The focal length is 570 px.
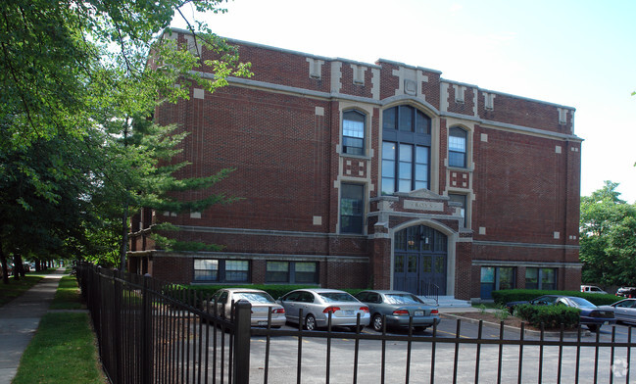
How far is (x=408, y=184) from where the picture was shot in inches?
1229

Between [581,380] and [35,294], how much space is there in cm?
2926

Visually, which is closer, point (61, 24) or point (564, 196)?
point (61, 24)

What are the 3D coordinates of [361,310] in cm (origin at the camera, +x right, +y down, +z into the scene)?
(135, 371, 1791)

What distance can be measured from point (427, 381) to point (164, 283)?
21.5 ft

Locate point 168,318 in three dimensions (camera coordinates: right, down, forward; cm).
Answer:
(-146, 124, 555)

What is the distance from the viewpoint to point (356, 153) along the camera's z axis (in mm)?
29875

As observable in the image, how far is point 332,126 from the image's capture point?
1145 inches

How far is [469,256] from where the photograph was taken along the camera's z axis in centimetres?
3025

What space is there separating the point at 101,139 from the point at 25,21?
36.1ft

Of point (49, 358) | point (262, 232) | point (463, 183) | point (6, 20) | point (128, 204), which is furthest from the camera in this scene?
point (463, 183)

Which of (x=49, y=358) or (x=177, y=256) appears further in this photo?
(x=177, y=256)

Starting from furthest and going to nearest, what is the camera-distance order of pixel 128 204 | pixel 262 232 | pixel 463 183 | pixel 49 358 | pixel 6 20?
pixel 463 183 > pixel 262 232 > pixel 128 204 > pixel 49 358 > pixel 6 20

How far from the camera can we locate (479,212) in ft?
109

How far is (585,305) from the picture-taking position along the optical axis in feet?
75.2

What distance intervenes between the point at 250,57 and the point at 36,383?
20583mm

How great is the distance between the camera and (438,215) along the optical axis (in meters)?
29.8

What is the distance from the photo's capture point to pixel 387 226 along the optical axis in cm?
2830

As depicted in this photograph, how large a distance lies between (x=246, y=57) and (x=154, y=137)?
23.0 ft

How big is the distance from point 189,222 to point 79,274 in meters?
6.59

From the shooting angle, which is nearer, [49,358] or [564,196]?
[49,358]

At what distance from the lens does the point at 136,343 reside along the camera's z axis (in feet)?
22.3

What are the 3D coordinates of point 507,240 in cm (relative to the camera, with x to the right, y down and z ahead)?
(1127, 289, 3397)
